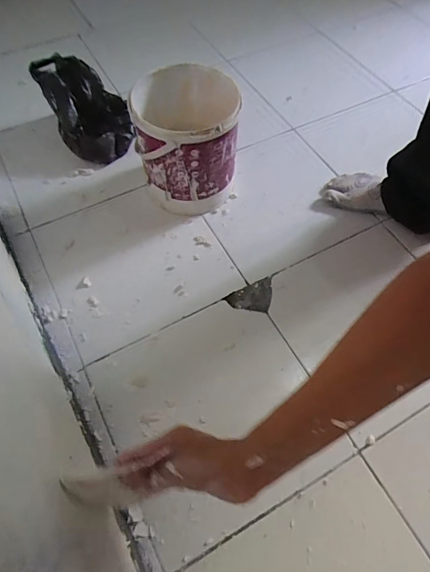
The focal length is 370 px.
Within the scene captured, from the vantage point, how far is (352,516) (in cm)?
48.4

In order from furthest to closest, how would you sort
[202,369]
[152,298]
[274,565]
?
[152,298] → [202,369] → [274,565]

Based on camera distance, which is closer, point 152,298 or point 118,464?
point 118,464

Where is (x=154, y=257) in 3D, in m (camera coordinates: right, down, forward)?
(-0.111, -0.053, 0.683)

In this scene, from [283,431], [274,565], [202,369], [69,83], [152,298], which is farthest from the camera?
[69,83]

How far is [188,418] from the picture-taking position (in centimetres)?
54.5

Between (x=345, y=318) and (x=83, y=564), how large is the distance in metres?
0.476

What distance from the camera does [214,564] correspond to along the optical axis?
0.460 m

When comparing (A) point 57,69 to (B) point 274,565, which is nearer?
(B) point 274,565

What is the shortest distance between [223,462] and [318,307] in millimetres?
368

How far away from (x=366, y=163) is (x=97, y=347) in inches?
30.14

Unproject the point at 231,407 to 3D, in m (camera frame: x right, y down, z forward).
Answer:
(0.025, 0.182, 0.555)

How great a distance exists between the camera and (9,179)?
29.65 inches

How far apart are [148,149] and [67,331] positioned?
0.328m

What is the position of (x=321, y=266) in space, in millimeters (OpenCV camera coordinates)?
(191, -34, 668)

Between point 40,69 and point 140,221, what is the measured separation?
381 millimetres

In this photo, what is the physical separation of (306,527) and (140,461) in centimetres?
27.7

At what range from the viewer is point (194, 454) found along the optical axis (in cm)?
32.4

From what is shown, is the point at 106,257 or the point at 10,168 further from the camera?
the point at 10,168

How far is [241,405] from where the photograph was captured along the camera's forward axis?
0.556m

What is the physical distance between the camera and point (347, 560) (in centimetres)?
46.2

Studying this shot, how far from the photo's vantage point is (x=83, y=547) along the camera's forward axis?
303mm

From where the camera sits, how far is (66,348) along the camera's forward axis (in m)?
0.594
